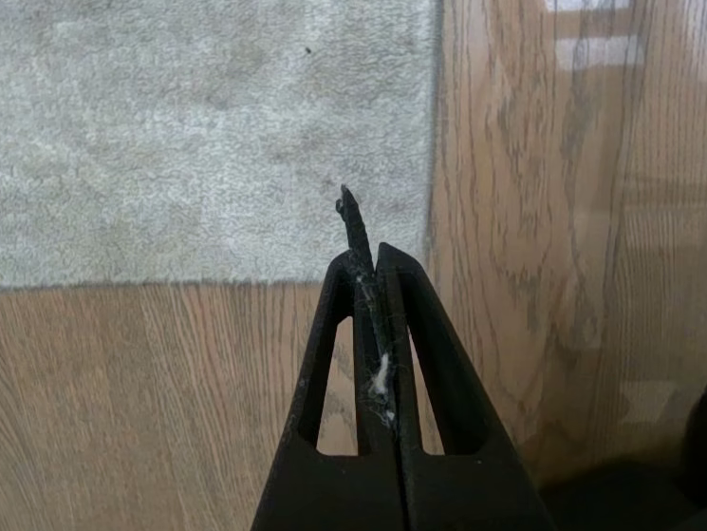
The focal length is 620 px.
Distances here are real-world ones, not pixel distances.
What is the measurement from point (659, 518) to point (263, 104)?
0.44 m

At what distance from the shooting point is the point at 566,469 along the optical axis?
0.57 metres

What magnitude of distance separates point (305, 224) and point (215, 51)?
0.13 metres

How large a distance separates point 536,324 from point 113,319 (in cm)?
35.0

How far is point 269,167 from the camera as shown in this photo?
44.4 cm

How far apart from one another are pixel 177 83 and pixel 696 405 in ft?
1.66

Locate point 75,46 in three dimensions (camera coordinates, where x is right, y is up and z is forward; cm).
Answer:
(-18.8, 14.8, 41.4)

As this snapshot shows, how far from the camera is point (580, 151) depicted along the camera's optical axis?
465 mm

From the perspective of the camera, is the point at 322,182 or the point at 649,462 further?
the point at 649,462

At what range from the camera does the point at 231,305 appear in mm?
500

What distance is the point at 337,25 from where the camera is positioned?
1.354 ft

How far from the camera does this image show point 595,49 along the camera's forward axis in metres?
0.44

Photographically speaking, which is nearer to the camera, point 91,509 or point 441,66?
point 441,66

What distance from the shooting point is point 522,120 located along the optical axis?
0.46 m

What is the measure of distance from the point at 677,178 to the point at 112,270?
434 mm

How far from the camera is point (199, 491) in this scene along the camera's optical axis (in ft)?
1.86

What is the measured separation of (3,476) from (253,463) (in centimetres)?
24.2

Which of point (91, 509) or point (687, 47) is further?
point (91, 509)

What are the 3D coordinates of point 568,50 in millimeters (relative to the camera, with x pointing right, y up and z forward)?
(148, 147, 439)

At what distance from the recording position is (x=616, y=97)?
45.2cm

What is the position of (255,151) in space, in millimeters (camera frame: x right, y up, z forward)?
(-70, 81, 439)
